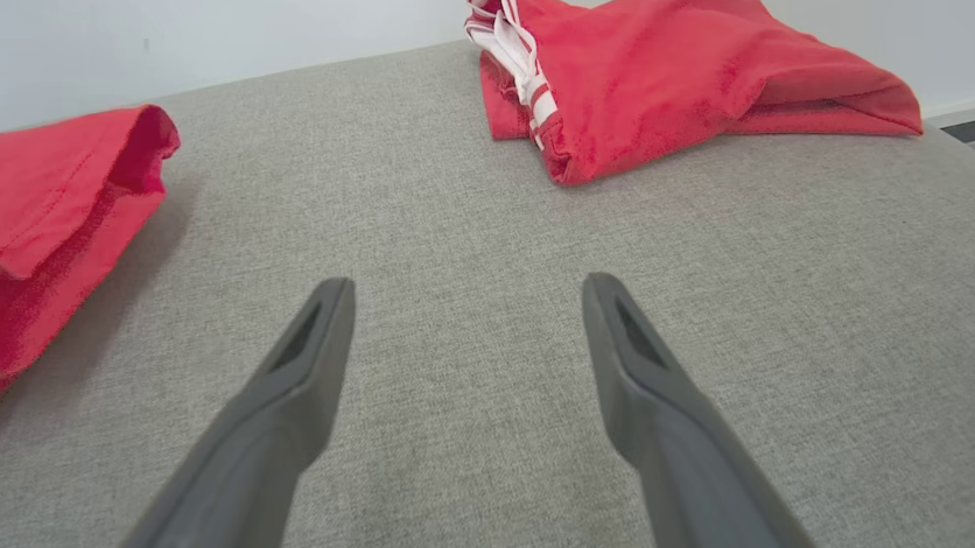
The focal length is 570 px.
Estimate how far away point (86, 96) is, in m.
0.542
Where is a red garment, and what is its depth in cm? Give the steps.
Position in the image: (661, 69)
Endpoints: (481, 83), (906, 86)
Apparent size = sqrt((906 - 481)**2 + (86 - 83)**2) = 425 px
True size ~ 21.8 cm
Depth = focal length * true size / apparent size = 570 * 21.8 / 425 = 29.2 cm
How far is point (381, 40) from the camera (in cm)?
57.5
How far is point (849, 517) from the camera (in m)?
0.147
